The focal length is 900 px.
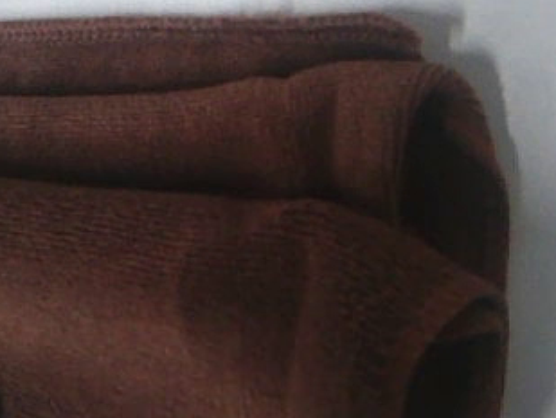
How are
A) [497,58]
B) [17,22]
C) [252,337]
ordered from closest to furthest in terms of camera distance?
1. [252,337]
2. [497,58]
3. [17,22]

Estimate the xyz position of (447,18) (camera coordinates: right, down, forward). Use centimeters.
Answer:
(3.0, -3.4, 16.0)

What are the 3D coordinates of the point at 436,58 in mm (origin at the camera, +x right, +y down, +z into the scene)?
(28, -27, 161)

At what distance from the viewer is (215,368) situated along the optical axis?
0.13 m

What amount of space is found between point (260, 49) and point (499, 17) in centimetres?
4.4

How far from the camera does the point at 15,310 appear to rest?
6.07 inches

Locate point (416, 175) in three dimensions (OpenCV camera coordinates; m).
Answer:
(0.024, -0.006, 0.154)

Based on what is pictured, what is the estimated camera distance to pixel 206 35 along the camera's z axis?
174mm

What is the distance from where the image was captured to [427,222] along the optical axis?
15.5 centimetres

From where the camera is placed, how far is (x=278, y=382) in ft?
0.42

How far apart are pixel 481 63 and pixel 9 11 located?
10.6 cm

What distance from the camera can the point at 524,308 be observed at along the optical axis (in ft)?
0.54

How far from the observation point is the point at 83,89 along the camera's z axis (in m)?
0.19

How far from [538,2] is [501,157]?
0.089ft

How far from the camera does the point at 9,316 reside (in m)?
0.15

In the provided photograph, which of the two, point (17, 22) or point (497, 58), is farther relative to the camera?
point (17, 22)

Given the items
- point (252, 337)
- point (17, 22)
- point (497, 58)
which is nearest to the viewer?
point (252, 337)

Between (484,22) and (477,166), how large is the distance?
0.085 ft

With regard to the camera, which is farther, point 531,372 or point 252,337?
point 531,372

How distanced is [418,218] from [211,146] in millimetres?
39

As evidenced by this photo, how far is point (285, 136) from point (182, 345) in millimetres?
41

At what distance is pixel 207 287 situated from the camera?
0.447 feet
